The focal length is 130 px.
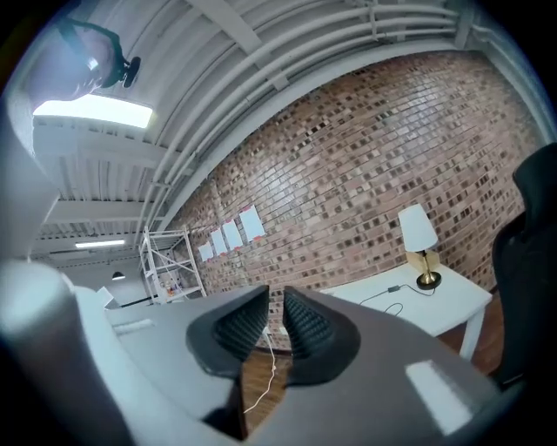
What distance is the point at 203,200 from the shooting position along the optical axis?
5.186 feet

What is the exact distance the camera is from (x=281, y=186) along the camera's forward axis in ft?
3.498

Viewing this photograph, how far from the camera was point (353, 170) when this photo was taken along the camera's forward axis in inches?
31.83

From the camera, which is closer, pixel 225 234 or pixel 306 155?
pixel 306 155

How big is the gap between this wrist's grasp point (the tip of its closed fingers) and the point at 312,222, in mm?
890

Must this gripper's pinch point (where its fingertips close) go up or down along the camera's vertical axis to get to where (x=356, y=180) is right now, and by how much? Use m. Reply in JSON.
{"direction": "up", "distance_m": 0.326}

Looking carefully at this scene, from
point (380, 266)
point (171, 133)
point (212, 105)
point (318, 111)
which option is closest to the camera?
point (380, 266)

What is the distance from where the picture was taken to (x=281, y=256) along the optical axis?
3.541 feet

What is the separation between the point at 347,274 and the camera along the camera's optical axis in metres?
0.838

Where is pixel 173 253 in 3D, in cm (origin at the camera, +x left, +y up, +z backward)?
(210.2, -67.3, -217.5)

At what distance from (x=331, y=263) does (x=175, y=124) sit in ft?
7.674

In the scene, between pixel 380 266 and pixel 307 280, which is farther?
pixel 307 280

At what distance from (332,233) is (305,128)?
34.75 inches

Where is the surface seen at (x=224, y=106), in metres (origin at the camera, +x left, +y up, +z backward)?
(0.493, 1.031, -0.916)

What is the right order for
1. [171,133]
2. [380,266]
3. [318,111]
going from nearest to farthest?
[380,266] < [318,111] < [171,133]

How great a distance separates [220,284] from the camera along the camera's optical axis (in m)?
1.469

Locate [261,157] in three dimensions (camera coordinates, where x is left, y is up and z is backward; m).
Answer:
(0.159, 0.592, -1.153)

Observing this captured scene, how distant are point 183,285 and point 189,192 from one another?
176.4 centimetres

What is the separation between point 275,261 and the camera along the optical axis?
1.107 m

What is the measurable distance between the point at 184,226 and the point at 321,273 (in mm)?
1969

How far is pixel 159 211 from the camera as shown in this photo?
88.70 inches

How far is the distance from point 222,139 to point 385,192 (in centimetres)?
176.4

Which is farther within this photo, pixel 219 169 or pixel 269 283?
pixel 219 169

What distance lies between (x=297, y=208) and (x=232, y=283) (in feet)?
3.636

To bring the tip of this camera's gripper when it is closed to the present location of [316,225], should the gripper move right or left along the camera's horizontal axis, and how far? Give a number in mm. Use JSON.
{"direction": "right", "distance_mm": 286}

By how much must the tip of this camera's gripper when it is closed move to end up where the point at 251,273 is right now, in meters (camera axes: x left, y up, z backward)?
(0.256, -0.478, -1.125)

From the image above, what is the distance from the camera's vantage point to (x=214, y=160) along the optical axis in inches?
57.59
